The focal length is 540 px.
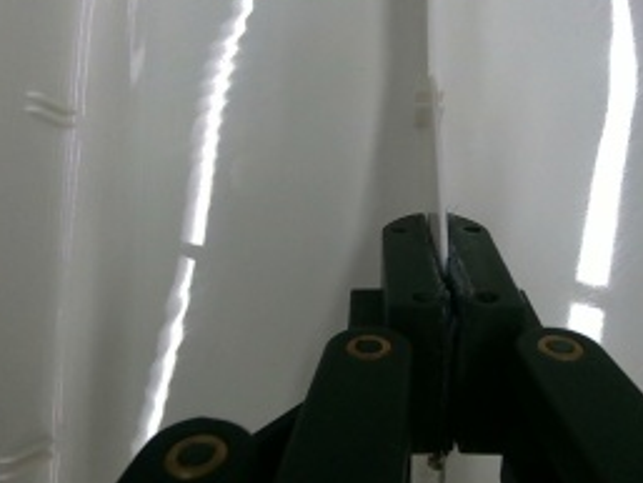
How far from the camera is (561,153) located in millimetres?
168

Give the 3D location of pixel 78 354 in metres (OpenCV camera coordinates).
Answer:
(-0.078, 0.036, 0.185)

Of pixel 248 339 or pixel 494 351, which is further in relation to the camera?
pixel 248 339

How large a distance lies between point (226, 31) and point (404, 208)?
0.282ft

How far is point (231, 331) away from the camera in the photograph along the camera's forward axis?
0.595 ft

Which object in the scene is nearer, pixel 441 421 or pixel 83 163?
pixel 441 421

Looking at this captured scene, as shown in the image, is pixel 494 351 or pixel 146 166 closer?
pixel 494 351

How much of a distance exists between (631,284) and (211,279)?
0.446 feet

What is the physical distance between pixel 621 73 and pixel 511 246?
6.8 centimetres

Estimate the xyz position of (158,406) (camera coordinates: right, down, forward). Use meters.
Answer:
(-0.052, 0.053, 0.183)

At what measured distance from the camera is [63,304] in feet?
0.61

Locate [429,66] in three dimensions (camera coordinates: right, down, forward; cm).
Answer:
(3.6, -5.8, 17.5)

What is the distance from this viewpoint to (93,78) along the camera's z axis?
0.620 feet

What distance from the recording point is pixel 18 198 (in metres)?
0.17

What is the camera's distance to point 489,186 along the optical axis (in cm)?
17.0

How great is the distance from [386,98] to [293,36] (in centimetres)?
3.8

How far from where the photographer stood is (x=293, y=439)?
0.06m

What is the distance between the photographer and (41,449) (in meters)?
0.18

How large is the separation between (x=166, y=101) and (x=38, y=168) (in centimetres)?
4.4

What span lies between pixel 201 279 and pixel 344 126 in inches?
2.71

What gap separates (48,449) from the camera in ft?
0.59
